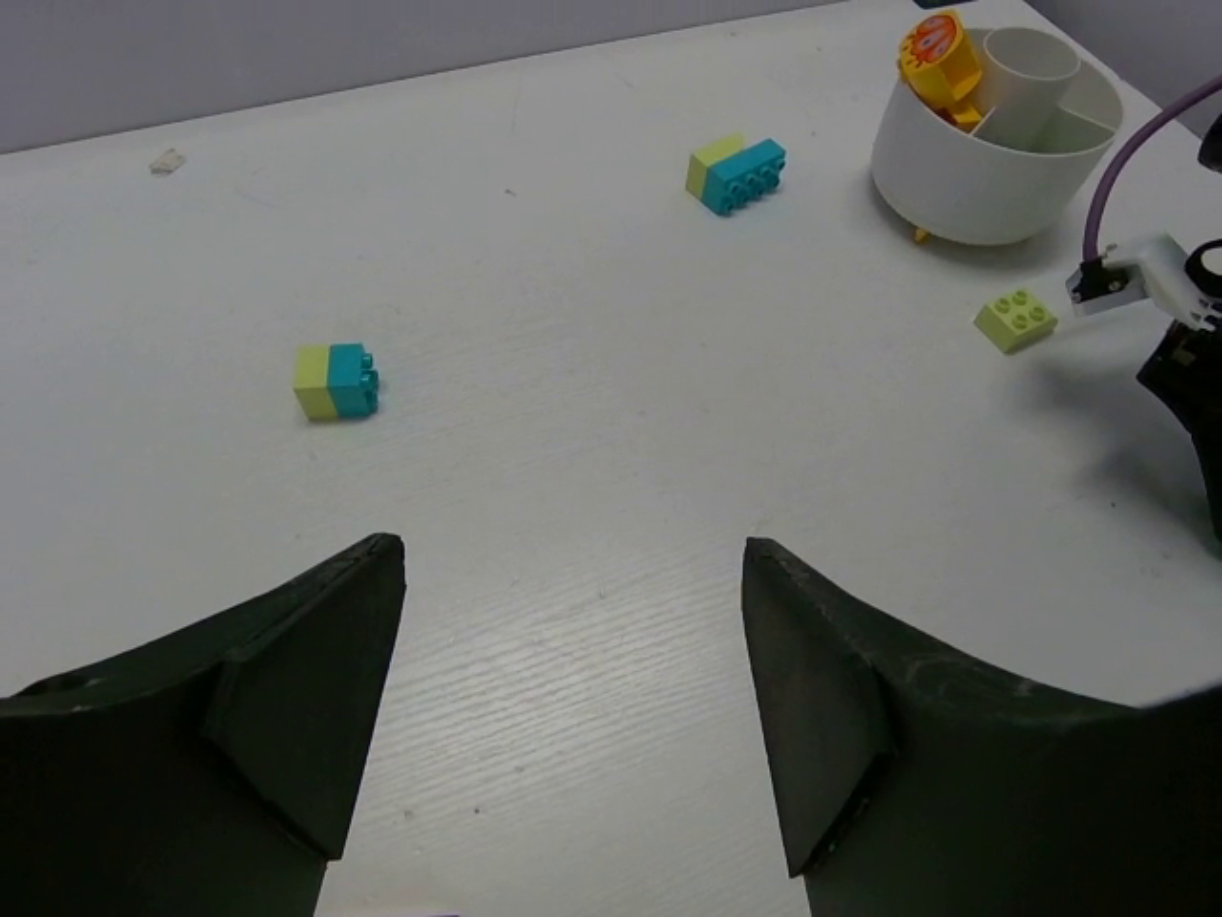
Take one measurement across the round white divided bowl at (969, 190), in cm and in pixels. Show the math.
Real span ≈ 9.8 cm
Opposite edges: (990, 98), (1012, 241)
Span in the image = sqrt((1012 - 990)^2 + (241 - 98)^2) = 145 px
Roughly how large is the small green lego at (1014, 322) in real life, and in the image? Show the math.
Real span ≈ 4.0 cm
Opposite edges: (994, 343), (1037, 300)
Span in the image = sqrt((1037 - 994)^2 + (343 - 300)^2) = 61 px
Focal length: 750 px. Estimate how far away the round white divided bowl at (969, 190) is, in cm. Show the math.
Depth = focal length * real span / span in the image = 750 * 9.8 / 145 = 50.7 cm
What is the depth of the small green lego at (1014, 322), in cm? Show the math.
Depth = focal length * real span / span in the image = 750 * 4.0 / 61 = 49.2 cm
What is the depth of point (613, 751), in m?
0.366
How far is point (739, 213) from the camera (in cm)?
57.0
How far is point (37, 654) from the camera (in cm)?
37.8
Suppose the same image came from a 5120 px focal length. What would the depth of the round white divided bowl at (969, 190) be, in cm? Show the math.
Depth = focal length * real span / span in the image = 5120 * 9.8 / 145 = 346.0 cm
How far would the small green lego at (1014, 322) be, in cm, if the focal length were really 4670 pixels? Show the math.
Depth = focal length * real span / span in the image = 4670 * 4.0 / 61 = 306.2 cm
